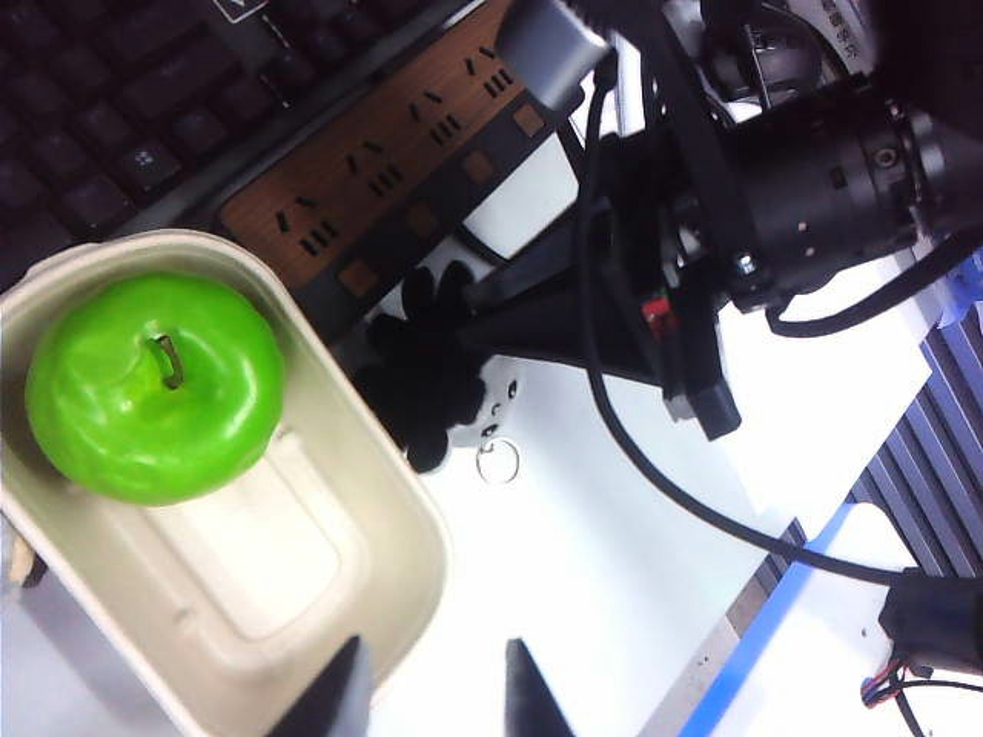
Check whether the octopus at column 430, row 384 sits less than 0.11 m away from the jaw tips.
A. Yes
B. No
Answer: B. No
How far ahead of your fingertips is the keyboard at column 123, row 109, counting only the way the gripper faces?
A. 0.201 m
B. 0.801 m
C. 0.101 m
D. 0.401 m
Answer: A. 0.201 m
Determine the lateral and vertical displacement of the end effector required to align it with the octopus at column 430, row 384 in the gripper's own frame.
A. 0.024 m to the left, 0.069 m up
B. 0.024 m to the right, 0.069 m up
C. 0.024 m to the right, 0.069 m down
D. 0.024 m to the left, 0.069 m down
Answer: D. 0.024 m to the left, 0.069 m down
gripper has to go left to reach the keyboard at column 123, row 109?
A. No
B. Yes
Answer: B. Yes
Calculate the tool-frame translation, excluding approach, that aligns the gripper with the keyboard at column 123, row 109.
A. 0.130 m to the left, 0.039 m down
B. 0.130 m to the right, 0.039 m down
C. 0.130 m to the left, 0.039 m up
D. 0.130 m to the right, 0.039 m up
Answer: C. 0.130 m to the left, 0.039 m up
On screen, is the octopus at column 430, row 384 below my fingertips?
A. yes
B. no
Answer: B. no
